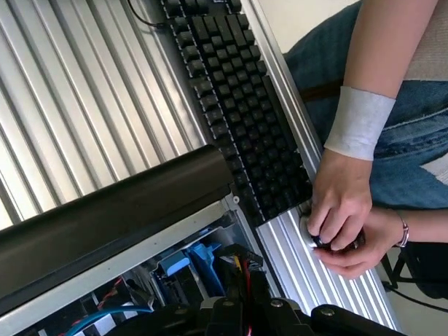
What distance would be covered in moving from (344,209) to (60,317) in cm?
32.1

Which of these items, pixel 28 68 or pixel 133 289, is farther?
pixel 28 68

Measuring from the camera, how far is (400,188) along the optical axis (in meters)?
0.430

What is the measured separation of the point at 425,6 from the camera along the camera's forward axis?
31.7 cm

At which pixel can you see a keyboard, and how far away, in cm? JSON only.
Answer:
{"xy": [237, 88], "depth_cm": 38.9}

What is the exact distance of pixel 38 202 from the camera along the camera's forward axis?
0.292 m

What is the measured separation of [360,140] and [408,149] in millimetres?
86

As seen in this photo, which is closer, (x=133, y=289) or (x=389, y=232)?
(x=133, y=289)

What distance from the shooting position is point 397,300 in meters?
1.527

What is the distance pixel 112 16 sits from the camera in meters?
0.360

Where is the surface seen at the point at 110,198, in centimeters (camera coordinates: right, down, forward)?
(-6.6, 1.8, 16.5)

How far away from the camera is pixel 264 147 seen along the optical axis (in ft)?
1.282

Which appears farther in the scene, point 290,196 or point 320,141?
point 320,141

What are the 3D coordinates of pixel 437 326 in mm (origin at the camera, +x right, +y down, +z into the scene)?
(1216, 902, 1614)

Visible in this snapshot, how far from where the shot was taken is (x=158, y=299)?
0.192 metres

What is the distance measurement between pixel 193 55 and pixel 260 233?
0.253m

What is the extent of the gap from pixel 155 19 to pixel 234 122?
0.176 metres

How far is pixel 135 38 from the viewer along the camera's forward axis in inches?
14.49
